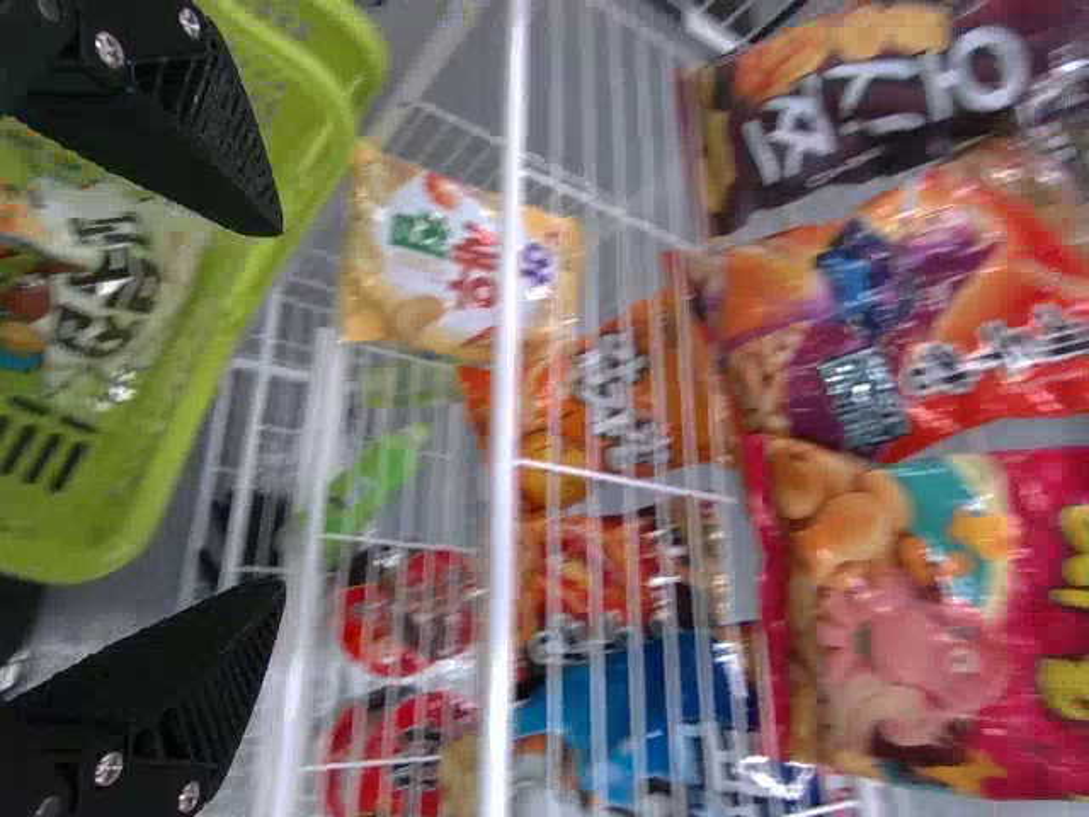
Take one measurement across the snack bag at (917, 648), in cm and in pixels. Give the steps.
True span ≈ 14.8 cm
Edge pixels: (917, 460), (917, 783)
Apparent span = 783 - 460 = 323 px
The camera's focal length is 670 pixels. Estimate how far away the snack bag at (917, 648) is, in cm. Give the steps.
Distance = focal length * true span / apparent span = 670 * 14.8 / 323 = 30.7 cm
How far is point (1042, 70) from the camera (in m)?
0.364
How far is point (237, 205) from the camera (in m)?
0.140
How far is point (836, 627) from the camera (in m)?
0.326
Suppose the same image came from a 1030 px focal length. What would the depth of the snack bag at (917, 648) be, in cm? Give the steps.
Distance = focal length * true span / apparent span = 1030 * 14.8 / 323 = 47.2 cm
